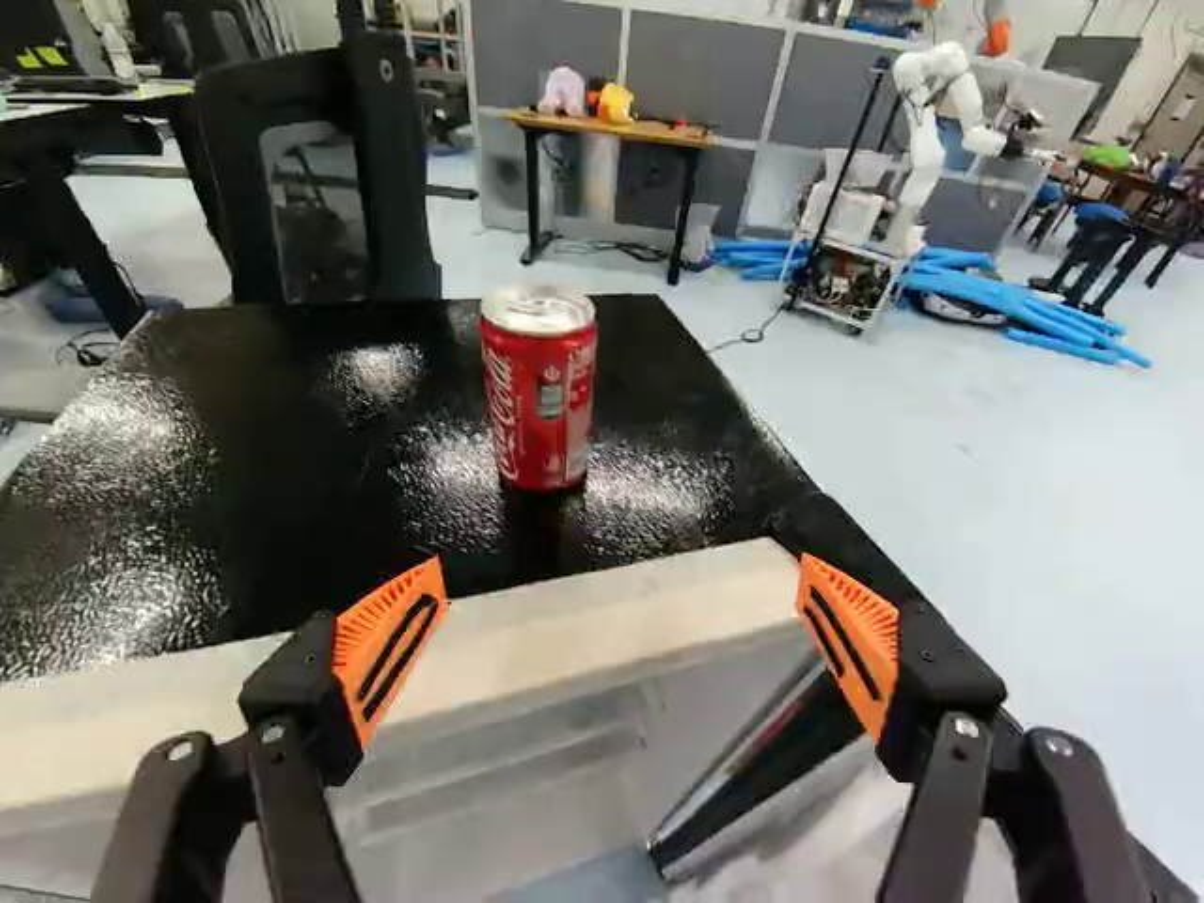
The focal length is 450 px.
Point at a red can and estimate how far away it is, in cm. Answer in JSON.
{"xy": [540, 328], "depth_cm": 20.6}
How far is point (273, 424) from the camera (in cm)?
29.7
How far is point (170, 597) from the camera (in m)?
0.204
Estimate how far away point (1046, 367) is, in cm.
242.1
